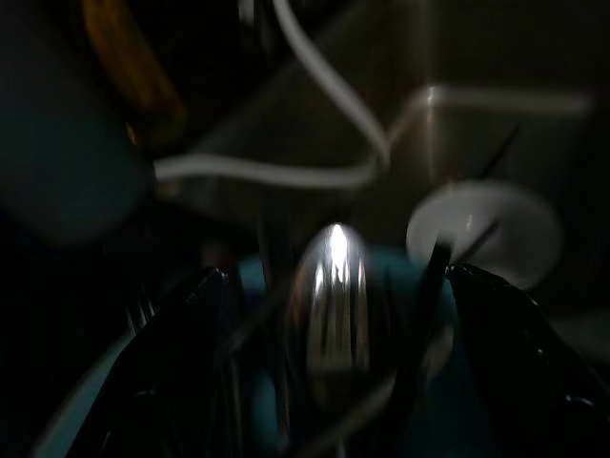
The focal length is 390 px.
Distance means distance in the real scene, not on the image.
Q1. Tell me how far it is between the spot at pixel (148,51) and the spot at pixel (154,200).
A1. Roughly 144 mm

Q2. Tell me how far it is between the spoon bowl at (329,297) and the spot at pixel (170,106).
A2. Roughly 313 mm

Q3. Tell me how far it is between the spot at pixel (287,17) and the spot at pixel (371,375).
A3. Roughly 283 mm

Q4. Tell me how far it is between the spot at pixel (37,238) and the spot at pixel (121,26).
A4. Roughly 192 mm

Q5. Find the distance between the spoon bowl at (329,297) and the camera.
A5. Roughly 165 mm

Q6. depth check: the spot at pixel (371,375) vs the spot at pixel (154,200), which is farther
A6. The spot at pixel (154,200)

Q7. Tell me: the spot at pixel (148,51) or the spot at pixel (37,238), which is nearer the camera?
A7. The spot at pixel (37,238)

